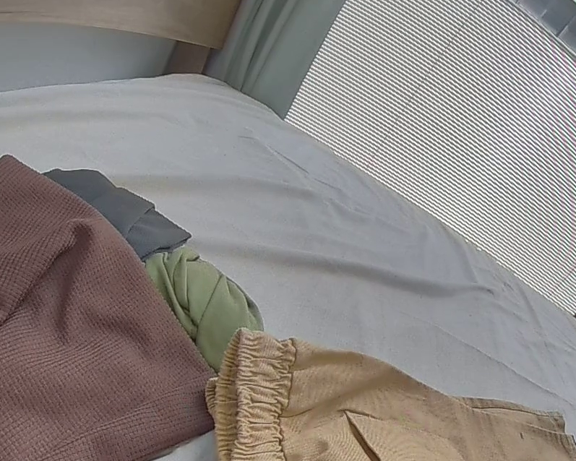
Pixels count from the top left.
* **the spot at (466, 87) camera range:** 41.6 inches.
* **the spot at (217, 116) distance from viewpoint:** 33.0 inches.
* **depth margin the spot at (485, 253) over the spot at (468, 418):** 28.6 inches.
* **the spot at (162, 393) or the spot at (242, 278) farther away:** The spot at (242, 278).
* **depth to the spot at (339, 106):** 46.2 inches.
* **distance between the spot at (485, 253) and the spot at (339, 106):** 24.8 inches.
